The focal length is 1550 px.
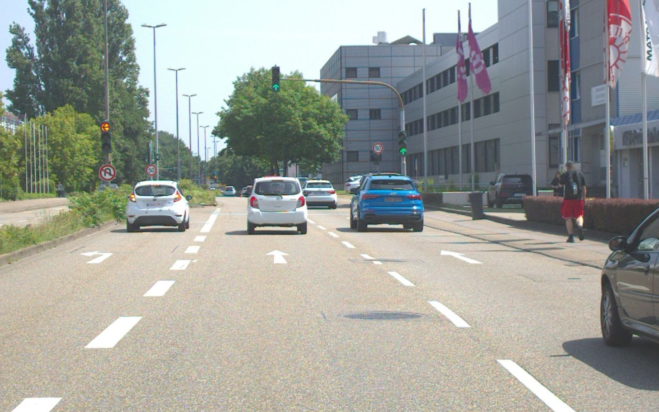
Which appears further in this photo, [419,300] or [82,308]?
[419,300]

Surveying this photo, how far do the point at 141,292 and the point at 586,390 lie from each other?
32.5 ft

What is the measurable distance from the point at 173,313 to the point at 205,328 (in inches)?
64.1

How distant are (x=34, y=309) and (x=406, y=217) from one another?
25228mm

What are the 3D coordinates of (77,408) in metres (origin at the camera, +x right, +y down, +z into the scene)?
(-1.66, 1.32, 10.20)

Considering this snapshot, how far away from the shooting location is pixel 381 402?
35.2 ft

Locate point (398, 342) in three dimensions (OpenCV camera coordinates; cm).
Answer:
(64, 127, 1455)

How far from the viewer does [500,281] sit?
22.8 meters

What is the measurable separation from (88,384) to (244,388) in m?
1.17

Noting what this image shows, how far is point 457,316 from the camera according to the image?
16933 millimetres

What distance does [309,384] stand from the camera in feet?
37.6

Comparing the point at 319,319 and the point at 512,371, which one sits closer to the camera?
the point at 512,371

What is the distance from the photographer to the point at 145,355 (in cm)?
1317

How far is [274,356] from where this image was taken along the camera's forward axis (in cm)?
1320

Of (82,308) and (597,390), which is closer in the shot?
(597,390)

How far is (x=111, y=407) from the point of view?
10.3 metres

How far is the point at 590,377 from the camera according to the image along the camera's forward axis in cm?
1216

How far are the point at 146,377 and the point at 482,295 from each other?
9.16 m

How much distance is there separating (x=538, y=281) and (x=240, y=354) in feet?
33.7

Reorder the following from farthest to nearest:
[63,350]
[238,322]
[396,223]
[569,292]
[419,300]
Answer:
[396,223] → [569,292] → [419,300] → [238,322] → [63,350]

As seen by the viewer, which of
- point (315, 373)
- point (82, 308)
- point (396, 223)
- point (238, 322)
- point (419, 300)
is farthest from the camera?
point (396, 223)

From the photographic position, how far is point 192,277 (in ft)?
76.9

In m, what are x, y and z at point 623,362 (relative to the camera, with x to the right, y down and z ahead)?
(2.46, 1.31, 13.02)
